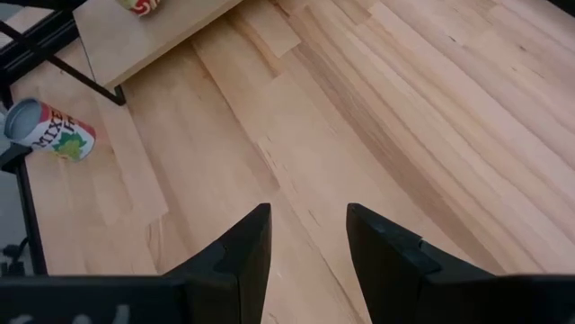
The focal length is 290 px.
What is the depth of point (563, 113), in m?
0.304
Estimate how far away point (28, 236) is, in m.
0.423
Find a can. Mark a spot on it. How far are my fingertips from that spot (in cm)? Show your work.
Where the fingertips would meet: at (313, 214), depth ~ 10.9 cm
Can: at (40, 129), depth ~ 37.9 cm
Ahead = object depth - fingertip depth = 37.9 - 10.9 = 27.0 cm
Right of the fingertips ~ -33.1 cm
Down from the fingertips ~ -6.5 cm
Distance = sqrt(ahead**2 + right**2 + down**2) = sqrt(27.0**2 + (-33.1)**2 + (-6.5)**2) = 43.2 cm
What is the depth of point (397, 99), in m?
0.353
